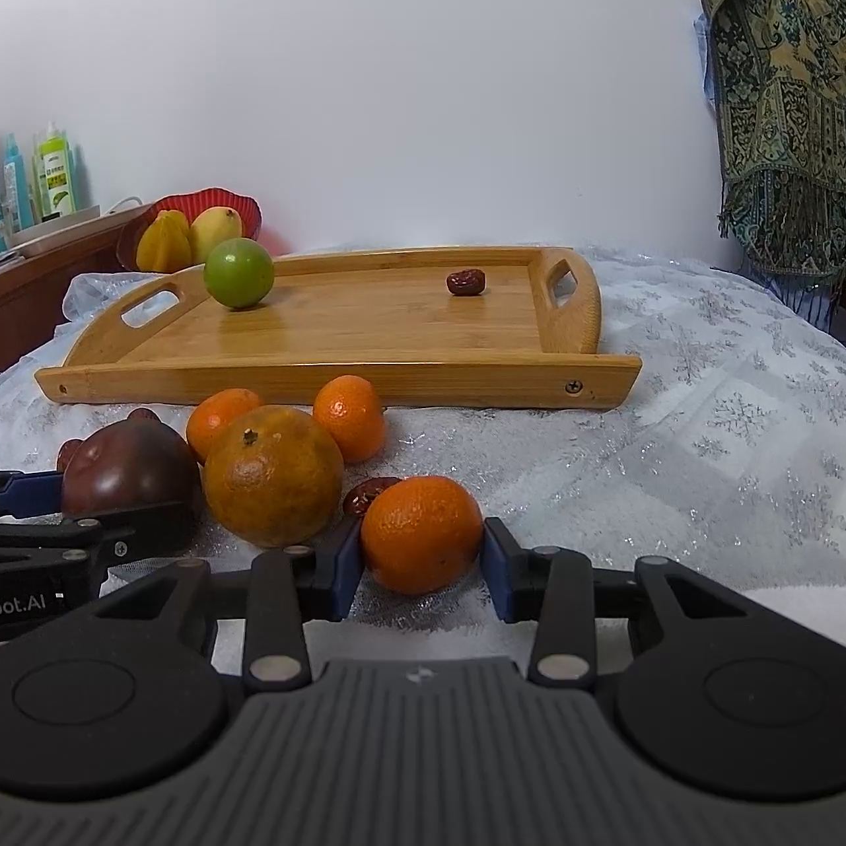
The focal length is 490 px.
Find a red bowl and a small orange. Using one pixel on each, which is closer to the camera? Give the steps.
Red bowl: pixel (124, 253), depth ≈ 57.7 cm
Small orange: pixel (348, 406), depth ≈ 19.6 cm
Depths: 19.6 < 57.7
Closer to the camera: small orange
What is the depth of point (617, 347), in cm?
28.4
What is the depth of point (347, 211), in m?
0.72
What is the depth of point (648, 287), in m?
0.41
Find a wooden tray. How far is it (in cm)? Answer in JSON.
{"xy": [378, 316], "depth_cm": 33.5}
